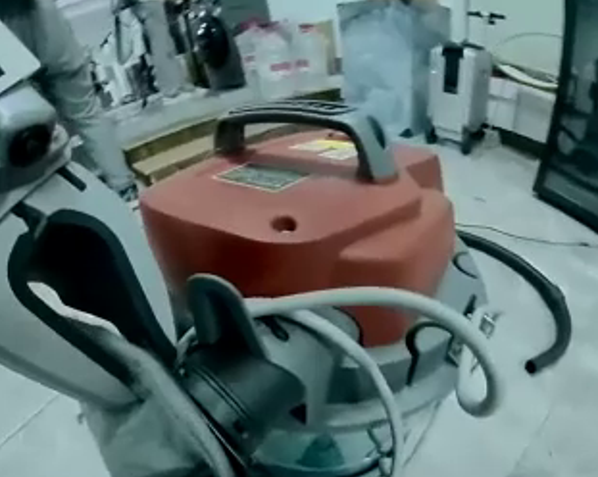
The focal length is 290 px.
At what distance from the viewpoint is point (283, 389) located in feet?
0.393

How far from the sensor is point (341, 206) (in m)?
0.157

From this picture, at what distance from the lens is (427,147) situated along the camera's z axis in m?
1.708

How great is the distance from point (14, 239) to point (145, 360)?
0.079m

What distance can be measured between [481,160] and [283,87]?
4.911 feet

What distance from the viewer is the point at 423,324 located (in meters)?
0.176

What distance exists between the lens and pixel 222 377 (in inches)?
4.43

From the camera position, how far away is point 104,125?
45.28 inches

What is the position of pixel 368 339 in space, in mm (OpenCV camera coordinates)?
(42, 57, 164)

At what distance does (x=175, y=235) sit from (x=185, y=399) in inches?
3.68

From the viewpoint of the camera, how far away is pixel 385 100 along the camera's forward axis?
186.9cm

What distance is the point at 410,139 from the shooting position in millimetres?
1842

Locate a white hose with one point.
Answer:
(387, 297)

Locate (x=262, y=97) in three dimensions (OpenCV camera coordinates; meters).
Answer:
(-0.251, -1.130, 2.308)

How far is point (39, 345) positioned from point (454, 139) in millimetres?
1930

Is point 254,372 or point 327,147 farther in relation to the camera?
point 327,147

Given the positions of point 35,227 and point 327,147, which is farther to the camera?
point 327,147

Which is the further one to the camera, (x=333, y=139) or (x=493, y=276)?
(x=493, y=276)
